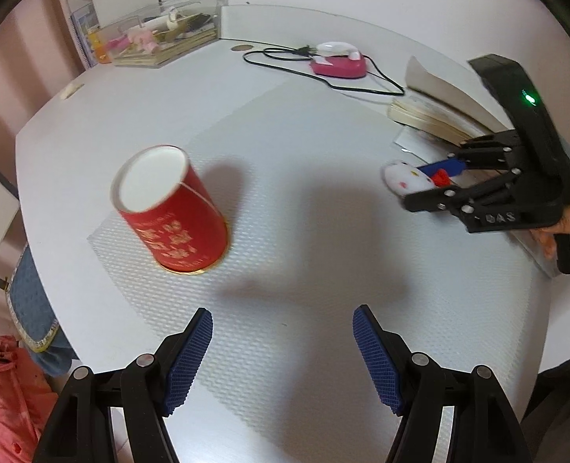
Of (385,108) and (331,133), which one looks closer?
(331,133)

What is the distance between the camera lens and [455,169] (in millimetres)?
185

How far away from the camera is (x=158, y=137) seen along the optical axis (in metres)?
0.257

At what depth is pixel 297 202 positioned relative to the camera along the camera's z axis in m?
0.208

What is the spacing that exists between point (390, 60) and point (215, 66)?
12.21 inches

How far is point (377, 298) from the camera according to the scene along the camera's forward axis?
0.556ft

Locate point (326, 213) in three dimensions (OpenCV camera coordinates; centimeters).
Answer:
(3.5, -1.6, 20.4)

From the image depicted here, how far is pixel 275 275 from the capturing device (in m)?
0.177

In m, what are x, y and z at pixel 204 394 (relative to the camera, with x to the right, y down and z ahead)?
(-0.056, 0.113, 0.134)

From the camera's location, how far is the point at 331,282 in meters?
0.175

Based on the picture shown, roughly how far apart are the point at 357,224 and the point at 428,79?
0.239 metres

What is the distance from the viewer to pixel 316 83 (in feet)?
1.041

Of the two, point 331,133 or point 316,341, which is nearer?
point 316,341

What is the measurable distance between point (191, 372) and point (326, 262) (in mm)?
128

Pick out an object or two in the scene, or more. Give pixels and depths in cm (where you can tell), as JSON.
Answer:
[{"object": "red paper cup", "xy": [169, 215], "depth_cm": 12.3}, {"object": "black cable", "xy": [361, 88]}, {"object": "pink tape dispenser", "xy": [338, 61], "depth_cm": 32.0}, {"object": "white textured mat", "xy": [283, 204], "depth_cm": 20.8}, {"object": "plush", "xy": [405, 177], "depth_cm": 19.1}]

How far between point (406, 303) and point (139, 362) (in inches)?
7.10

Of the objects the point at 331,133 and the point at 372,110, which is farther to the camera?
the point at 372,110

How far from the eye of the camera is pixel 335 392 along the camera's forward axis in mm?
137
